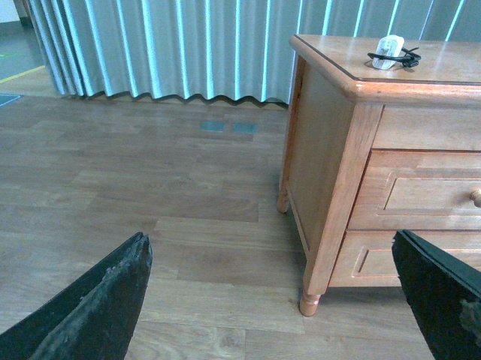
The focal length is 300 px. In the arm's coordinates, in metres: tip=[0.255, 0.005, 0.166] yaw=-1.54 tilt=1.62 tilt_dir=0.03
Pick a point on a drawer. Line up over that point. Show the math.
Drawer: pixel (411, 190)
Going straight down, the gripper lands: below the image
Error right in the image ≈ 0.256 m
Error up in the image ≈ 0.316 m
Image right, in the arm's axes = (cos(yaw), sin(yaw)) = (cos(-1.54), sin(-1.54)) = (0.031, -1.000)
Image up, in the arm's axes = (-sin(yaw), cos(yaw)) = (1.000, 0.031)
Move = error right * image right + error up * image up = 0.256 * (0.031, -1.000) + 0.316 * (1.000, 0.031) = (0.324, -0.246) m
Target = tip + move = (0.255, 0.005) + (0.324, -0.246) = (0.579, -0.241) m
Distance to move = sqrt(0.324^2 + (-0.246)^2) = 0.407 m
Already lined up (within 0.02 m)? 0.407 >= 0.02, so no
